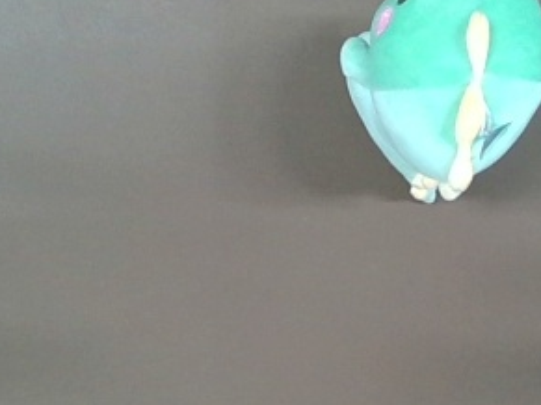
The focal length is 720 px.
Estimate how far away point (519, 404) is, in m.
0.59
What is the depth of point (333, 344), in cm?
58.8
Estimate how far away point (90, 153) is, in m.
0.56
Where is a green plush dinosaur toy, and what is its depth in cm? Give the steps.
Position in the image: (458, 67)
Edge pixels: (387, 1), (516, 140)
Apparent size = √((516 − 387)² + (140 − 1)²) = 190 px
Real size ≈ 10.9 cm
Depth = focal length × real size ÷ apparent size = 720 × 10.9 ÷ 190 = 41.3 cm
